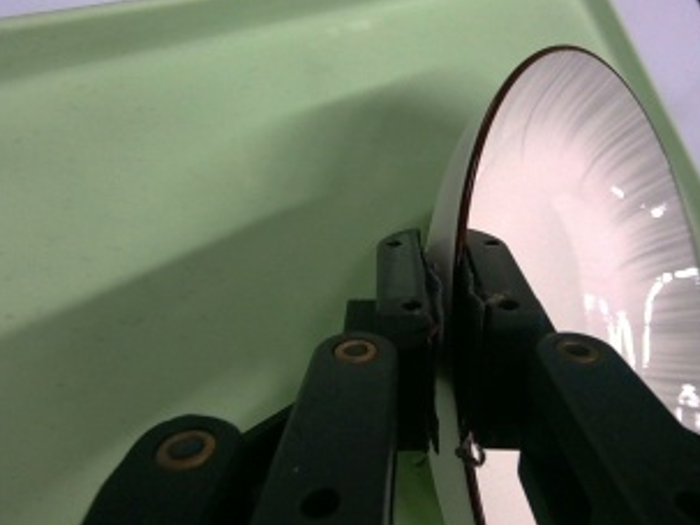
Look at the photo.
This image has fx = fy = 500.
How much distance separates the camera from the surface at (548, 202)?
Approximately 18.6 centimeters.

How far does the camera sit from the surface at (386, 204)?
Around 16.5 centimeters.

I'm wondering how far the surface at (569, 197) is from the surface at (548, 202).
1.1 centimeters

